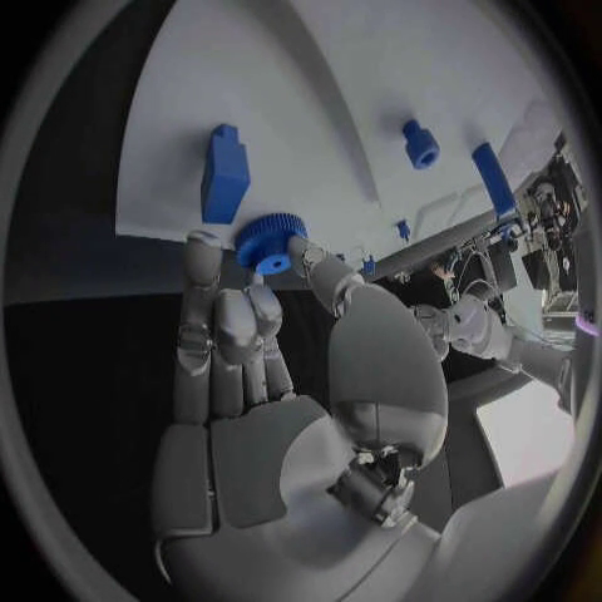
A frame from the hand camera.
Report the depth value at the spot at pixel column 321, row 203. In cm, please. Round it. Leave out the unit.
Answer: 12
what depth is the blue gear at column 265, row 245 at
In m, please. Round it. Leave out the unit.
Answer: 0.13
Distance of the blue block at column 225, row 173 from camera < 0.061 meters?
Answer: yep
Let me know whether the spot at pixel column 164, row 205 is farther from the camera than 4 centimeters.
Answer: yep
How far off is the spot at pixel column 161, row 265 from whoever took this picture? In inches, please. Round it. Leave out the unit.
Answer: 5
